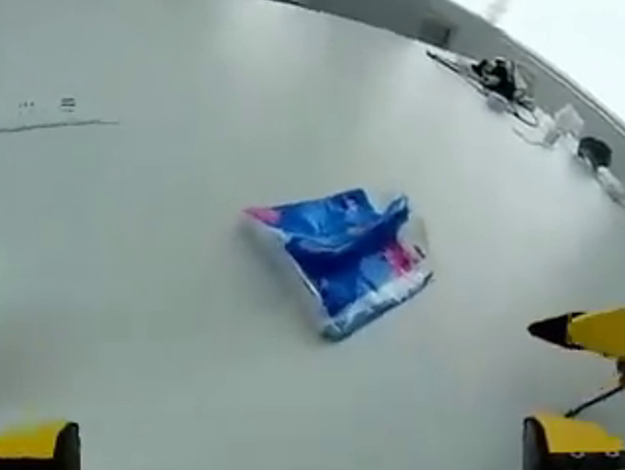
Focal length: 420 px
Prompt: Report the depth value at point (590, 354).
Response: ~353 millimeters

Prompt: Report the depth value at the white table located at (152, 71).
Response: ~424 millimeters

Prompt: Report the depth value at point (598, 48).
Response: ~1588 millimeters

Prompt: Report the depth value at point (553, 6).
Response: ~1712 millimeters

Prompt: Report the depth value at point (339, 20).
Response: ~1030 millimeters

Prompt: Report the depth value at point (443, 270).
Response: ~353 millimeters

